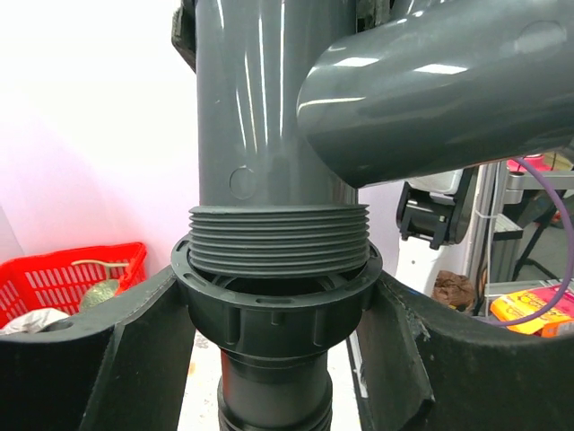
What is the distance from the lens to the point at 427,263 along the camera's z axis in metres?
0.506

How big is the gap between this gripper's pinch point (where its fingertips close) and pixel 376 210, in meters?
0.666

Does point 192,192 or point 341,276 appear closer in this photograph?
point 341,276

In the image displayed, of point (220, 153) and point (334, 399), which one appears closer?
point (220, 153)

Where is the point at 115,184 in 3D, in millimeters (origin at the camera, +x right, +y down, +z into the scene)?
(-347, -72, 738)

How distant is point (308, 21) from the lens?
0.280 ft

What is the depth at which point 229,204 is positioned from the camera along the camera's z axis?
0.317 feet

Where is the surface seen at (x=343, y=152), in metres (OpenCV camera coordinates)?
(0.016, -0.017, 0.090)

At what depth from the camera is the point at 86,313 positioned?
85mm

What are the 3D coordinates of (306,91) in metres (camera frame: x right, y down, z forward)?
(0.007, -0.032, 0.087)

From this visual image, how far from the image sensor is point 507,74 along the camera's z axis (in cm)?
7.1

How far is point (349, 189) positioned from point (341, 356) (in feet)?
2.334

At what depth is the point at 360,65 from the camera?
8.3 centimetres

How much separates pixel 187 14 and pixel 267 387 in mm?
125

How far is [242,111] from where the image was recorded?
90 mm

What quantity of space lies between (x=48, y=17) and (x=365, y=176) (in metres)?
0.745

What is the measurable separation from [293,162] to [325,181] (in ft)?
0.034

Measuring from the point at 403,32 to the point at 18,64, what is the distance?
2.593 feet

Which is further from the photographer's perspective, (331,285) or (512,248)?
(512,248)

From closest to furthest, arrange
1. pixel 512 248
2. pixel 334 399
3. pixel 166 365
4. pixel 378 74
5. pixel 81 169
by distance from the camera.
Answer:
pixel 378 74 → pixel 166 365 → pixel 334 399 → pixel 81 169 → pixel 512 248

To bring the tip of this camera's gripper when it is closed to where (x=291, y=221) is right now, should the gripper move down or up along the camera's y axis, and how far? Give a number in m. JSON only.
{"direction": "up", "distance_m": 0.017}

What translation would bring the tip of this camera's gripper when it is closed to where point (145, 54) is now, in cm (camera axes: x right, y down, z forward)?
(-24.1, -31.5, 48.0)

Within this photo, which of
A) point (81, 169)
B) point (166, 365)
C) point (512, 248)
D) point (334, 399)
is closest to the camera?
point (166, 365)

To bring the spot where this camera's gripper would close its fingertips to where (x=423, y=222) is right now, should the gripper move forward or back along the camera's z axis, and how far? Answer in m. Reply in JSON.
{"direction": "forward", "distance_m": 0.359}

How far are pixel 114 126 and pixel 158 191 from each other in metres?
0.153

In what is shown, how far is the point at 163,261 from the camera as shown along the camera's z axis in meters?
0.821

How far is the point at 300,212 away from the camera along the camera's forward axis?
0.090m
